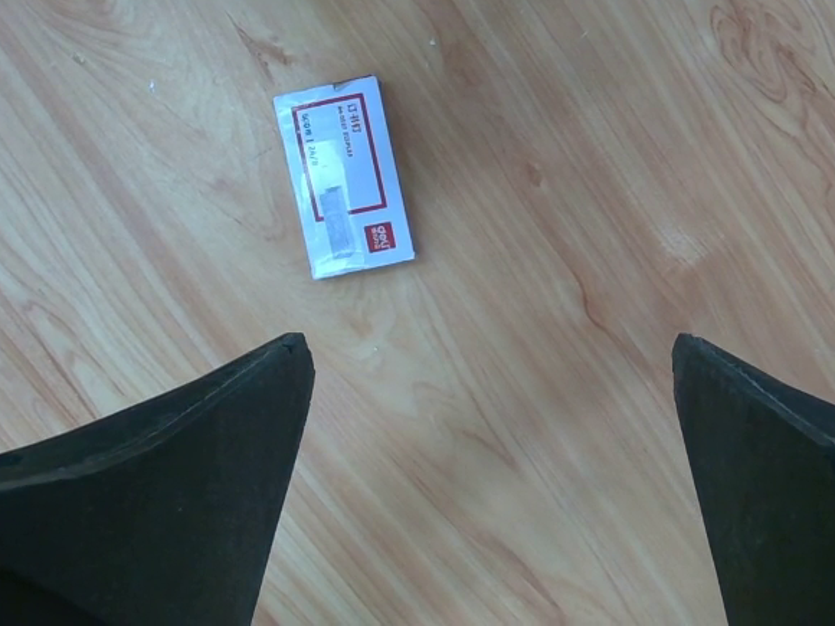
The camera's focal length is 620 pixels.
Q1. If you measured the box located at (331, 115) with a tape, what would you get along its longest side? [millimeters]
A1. Approximately 68 mm.

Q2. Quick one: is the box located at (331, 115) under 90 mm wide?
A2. Yes.

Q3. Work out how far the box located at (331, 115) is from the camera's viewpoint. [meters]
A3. Approximately 0.224 m.

